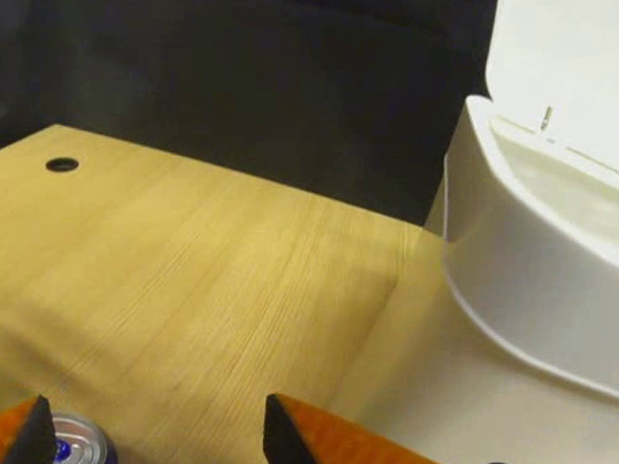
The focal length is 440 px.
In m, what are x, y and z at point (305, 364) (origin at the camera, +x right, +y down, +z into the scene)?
(0.003, 0.140, 0.394)

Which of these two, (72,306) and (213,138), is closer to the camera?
(72,306)

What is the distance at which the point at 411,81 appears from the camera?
0.527 m

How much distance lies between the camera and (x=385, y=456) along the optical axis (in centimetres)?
10.9

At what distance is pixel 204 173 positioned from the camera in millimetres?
655

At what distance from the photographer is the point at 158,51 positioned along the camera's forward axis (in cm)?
58.5

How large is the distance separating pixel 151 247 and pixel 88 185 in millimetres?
181

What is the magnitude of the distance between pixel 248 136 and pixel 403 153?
0.778ft

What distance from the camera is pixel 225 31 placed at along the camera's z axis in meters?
0.546

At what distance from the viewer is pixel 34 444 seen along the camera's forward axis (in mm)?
100

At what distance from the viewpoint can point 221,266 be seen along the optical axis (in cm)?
48.0

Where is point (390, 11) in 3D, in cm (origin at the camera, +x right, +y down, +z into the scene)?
(12.5, -29.6, 46.7)

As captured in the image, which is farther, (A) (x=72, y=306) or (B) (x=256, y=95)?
(B) (x=256, y=95)

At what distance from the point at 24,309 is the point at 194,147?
1.410ft

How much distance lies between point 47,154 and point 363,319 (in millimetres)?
564

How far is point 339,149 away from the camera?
62.2 centimetres

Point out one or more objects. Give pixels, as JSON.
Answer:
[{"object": "can", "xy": [78, 453]}, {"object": "bin", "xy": [580, 319]}]

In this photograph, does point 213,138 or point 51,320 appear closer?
point 51,320
